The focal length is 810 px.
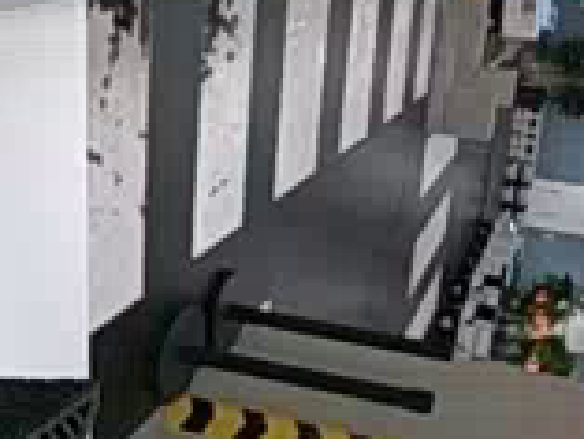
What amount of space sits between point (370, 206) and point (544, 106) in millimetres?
8401

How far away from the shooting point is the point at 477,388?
306.9 cm

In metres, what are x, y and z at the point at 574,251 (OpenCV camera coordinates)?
(4.659, 0.528, 12.872)

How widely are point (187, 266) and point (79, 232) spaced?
2.054 meters

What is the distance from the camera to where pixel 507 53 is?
30.764ft

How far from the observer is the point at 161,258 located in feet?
8.638

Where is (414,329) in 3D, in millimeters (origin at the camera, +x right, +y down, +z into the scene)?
(1202, 1047, 7793)

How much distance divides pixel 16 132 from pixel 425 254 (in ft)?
23.731

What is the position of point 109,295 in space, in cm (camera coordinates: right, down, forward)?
(-49.7, 20.7, 237.4)

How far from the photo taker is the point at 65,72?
69.9 centimetres

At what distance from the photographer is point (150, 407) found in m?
2.749

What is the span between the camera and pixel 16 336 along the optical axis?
718 millimetres

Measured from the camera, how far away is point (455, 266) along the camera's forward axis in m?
9.955

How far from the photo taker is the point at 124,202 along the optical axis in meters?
2.341

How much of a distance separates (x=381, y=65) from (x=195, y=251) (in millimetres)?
2369

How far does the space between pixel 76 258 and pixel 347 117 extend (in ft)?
11.826

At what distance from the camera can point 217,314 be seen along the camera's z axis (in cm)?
306.5
